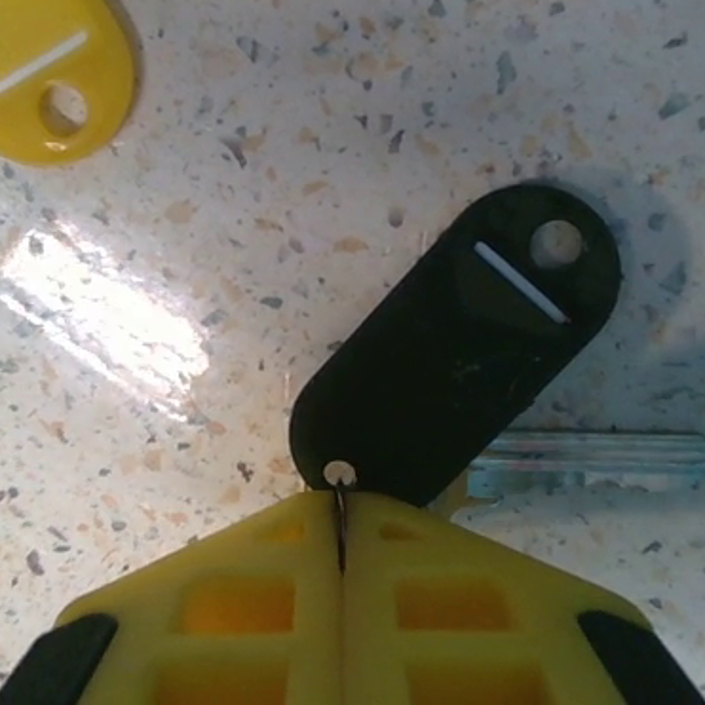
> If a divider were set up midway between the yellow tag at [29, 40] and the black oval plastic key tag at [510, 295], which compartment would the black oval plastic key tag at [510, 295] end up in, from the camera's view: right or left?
right
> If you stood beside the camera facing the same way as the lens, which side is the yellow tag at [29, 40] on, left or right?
left
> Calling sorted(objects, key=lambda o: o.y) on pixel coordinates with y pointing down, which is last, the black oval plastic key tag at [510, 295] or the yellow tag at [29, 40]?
the black oval plastic key tag
